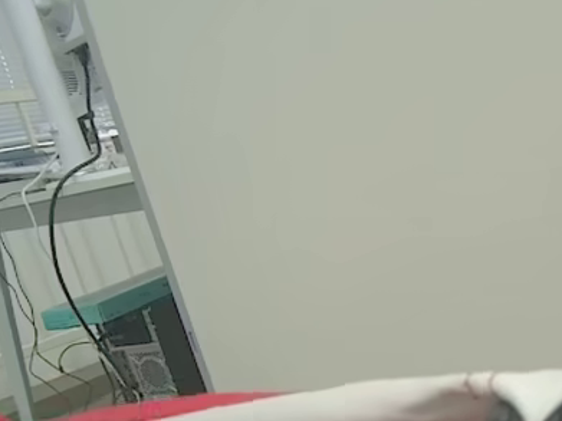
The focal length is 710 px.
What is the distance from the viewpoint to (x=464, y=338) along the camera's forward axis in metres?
0.772

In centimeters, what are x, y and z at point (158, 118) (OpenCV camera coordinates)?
(-15.4, -11.9, 111.5)

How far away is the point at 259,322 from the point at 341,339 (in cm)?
16.0

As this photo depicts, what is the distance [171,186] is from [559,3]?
2.146ft

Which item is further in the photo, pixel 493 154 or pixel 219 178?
pixel 219 178

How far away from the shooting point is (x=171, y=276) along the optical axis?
3.862 feet

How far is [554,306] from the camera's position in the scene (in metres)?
0.677

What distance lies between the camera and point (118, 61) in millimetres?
1153

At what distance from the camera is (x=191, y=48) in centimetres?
102.3

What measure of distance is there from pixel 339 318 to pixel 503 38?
0.414 m

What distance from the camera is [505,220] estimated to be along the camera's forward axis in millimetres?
706

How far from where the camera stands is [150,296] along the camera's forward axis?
178.5cm

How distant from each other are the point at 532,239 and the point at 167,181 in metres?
0.601

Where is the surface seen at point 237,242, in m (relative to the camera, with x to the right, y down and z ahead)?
(-0.055, 0.045, 1.045)

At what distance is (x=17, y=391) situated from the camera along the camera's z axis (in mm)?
1911

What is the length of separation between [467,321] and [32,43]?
0.888 metres

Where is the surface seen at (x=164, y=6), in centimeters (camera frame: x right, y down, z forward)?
(-13.2, -24.8, 104.5)

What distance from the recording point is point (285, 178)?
944 mm

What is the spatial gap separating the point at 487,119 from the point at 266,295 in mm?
441
